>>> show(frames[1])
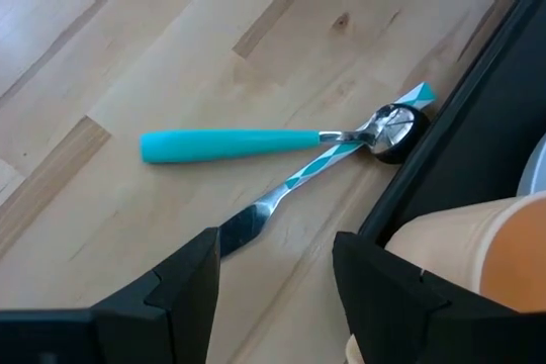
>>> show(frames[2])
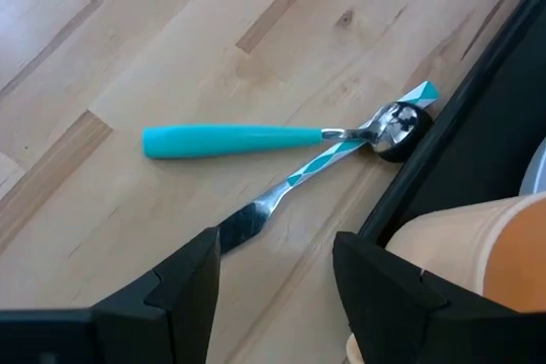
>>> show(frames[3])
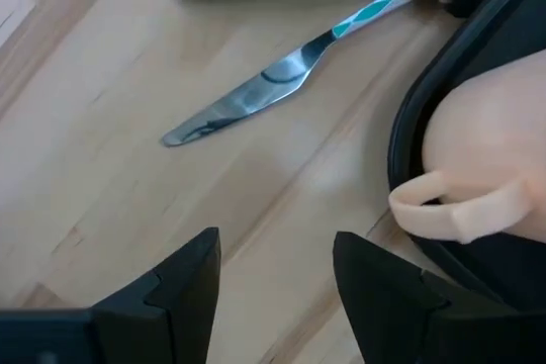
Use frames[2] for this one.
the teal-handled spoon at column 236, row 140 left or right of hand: left
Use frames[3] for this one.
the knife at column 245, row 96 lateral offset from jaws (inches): left by 0.5
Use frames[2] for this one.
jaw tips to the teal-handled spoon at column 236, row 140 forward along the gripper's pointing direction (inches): 4.1
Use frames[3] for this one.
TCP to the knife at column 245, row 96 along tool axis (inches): 3.7
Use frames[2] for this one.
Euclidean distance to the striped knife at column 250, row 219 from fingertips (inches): 3.7
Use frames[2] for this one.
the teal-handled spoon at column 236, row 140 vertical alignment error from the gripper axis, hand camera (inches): up by 0.5
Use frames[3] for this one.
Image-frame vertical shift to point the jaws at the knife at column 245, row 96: up
